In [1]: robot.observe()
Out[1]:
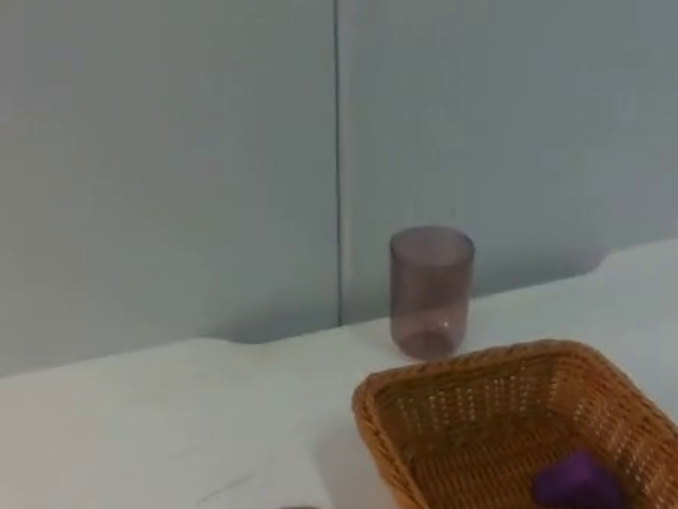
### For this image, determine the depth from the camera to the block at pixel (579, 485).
61.1 cm.

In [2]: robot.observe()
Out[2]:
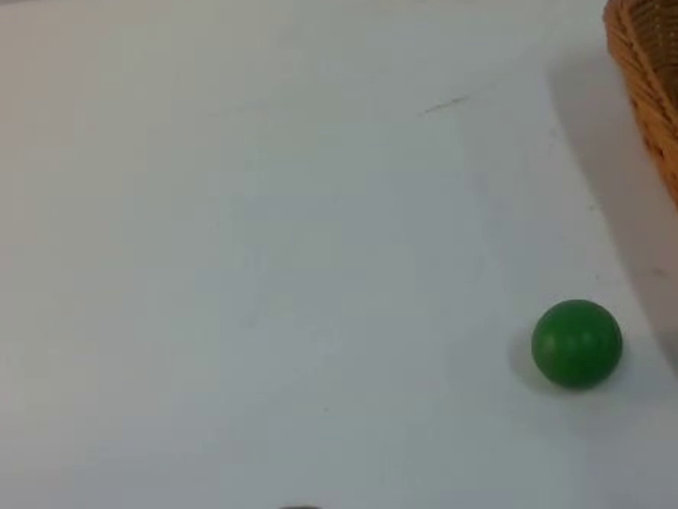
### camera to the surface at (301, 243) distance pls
55.0 cm.

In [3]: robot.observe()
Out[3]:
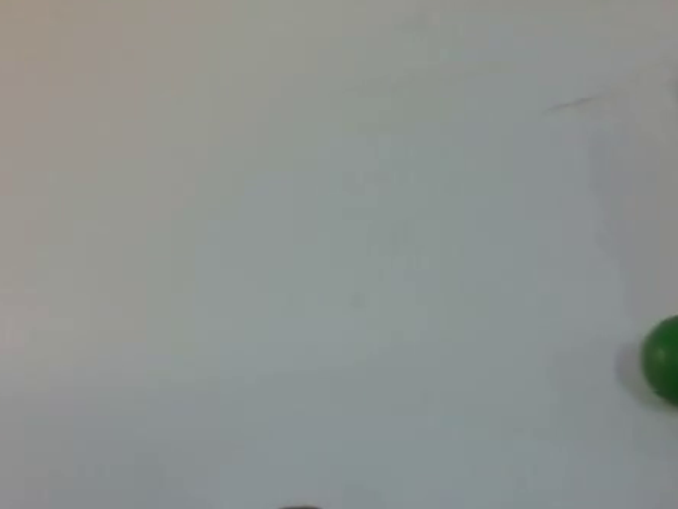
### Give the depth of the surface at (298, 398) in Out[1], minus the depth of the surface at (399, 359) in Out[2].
25.1 cm.

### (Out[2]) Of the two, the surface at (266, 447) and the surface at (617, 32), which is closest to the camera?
The surface at (266, 447).

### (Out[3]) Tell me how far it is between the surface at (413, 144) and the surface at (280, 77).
11.9 cm.

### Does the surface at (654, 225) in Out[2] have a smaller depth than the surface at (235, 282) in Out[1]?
Yes.

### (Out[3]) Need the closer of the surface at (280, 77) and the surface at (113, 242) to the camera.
The surface at (113, 242).

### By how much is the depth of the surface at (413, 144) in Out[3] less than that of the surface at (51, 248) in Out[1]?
14.8 cm.

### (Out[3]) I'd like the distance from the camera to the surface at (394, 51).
68.0 cm.

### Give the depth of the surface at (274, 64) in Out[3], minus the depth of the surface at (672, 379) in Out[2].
20.6 cm.

